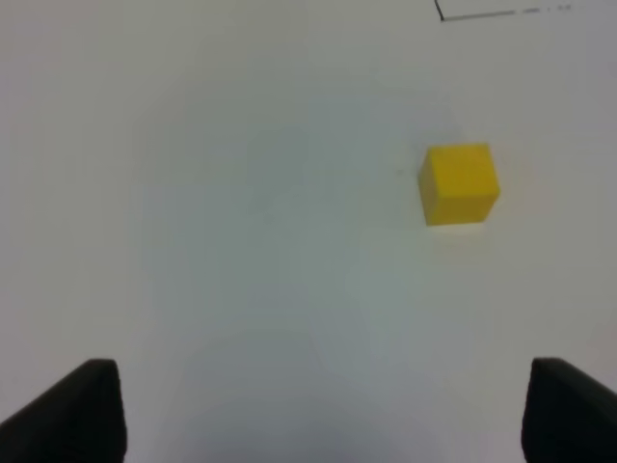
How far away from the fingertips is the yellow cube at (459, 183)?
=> 25.3 cm
